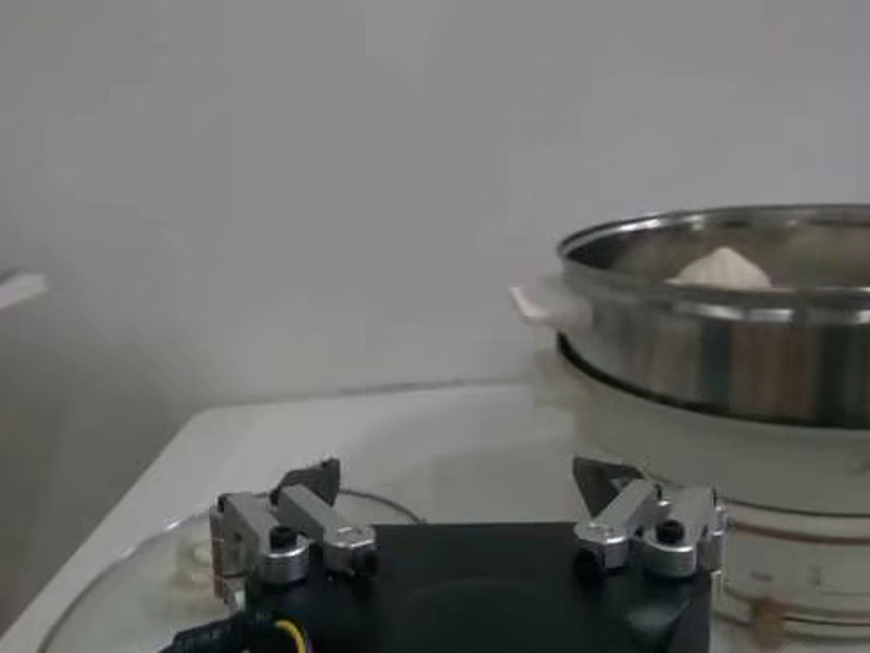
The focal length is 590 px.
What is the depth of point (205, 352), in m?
0.757
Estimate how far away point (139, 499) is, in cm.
57.2
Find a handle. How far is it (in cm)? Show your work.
Pixel: (551, 307)
Edge pixels: (515, 304), (590, 304)
Span in pixels = 590 - 515 = 75 px
Physical span ≈ 5.2 cm
Depth = focal length * physical span / span in pixels = 590 * 5.2 / 75 = 40.9 cm
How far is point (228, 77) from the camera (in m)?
0.653
